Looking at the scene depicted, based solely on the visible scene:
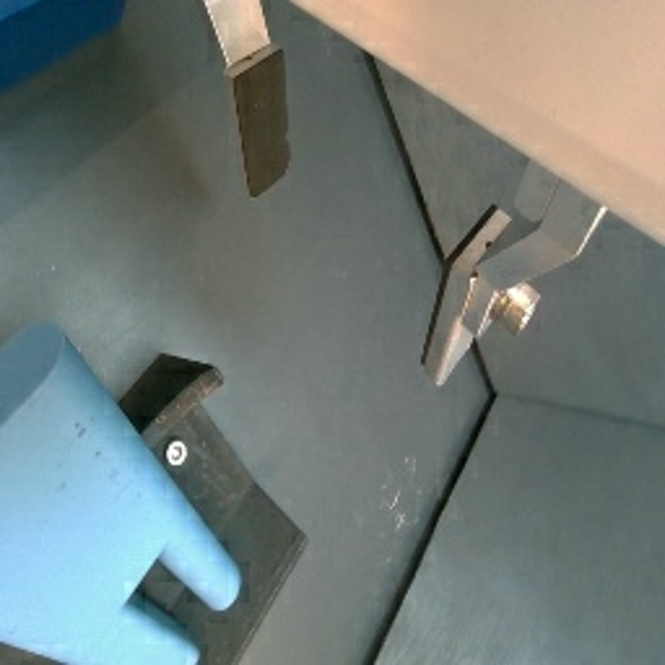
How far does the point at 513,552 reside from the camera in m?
0.327

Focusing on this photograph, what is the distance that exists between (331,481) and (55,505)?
0.636ft

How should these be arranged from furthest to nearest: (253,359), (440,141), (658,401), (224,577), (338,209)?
(658,401) → (440,141) → (338,209) → (253,359) → (224,577)

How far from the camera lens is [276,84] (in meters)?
0.142

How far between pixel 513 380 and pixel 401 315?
13.5 cm

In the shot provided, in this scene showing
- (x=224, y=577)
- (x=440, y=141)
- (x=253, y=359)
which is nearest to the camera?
(x=224, y=577)

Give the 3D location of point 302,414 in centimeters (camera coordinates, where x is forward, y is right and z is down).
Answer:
(26.5, -1.4, 4.0)

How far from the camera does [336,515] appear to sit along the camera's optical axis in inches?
11.13

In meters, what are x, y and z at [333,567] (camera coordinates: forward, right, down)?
(0.282, 0.006, 0.123)

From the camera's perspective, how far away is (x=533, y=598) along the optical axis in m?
0.314

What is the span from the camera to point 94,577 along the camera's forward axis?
126 millimetres

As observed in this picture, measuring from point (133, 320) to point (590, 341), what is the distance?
0.362 m

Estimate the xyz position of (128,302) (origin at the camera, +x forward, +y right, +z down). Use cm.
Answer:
(20.3, -9.9, -1.1)

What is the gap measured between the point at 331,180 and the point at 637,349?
0.961 feet

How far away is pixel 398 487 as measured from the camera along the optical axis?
0.319 metres

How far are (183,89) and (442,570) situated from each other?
31.1 cm

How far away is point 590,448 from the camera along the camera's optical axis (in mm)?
368

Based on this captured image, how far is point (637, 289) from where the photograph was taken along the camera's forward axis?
1.087ft

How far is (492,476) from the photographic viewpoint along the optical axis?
1.152 feet

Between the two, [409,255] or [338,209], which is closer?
[338,209]

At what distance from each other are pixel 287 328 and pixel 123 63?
13.8cm
